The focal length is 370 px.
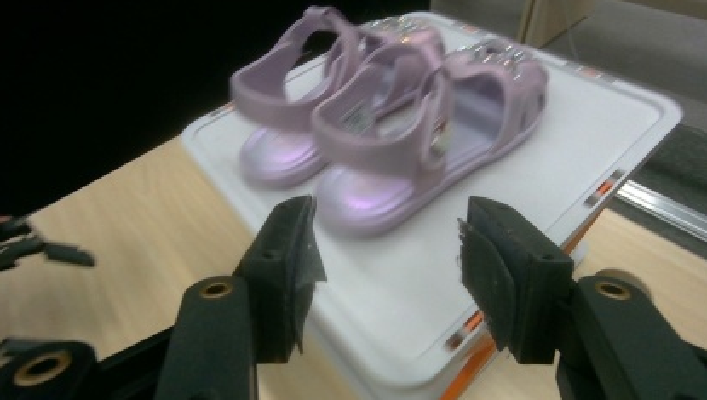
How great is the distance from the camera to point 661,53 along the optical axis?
77.06 inches

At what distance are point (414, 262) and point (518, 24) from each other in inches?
102.01

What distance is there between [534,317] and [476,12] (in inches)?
110.64

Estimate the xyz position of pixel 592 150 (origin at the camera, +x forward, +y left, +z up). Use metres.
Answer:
(0.230, -0.150, 0.031)

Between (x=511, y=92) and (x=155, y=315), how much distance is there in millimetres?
373

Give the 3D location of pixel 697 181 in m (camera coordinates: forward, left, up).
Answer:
(1.437, -1.351, 0.073)

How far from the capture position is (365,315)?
171 mm

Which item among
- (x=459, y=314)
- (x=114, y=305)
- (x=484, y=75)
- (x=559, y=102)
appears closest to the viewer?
(x=459, y=314)

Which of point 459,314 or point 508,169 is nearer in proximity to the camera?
point 459,314

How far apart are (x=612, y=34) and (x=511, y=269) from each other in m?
2.709

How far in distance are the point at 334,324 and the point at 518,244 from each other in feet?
0.375

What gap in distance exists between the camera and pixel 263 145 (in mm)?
240

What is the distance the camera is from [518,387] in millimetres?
292

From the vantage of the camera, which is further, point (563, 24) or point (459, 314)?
point (563, 24)

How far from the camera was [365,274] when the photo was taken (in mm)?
185

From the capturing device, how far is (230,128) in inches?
10.67

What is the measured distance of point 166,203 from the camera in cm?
46.2

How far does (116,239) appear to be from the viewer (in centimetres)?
43.5

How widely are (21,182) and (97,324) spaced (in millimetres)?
339

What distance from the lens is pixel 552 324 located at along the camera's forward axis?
0.227ft

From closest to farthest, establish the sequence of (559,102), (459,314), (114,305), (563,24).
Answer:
(459,314) → (559,102) → (114,305) → (563,24)

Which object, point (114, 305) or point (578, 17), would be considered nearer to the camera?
point (114, 305)

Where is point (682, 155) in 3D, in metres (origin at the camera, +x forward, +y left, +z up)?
(1.524, -1.371, 0.184)
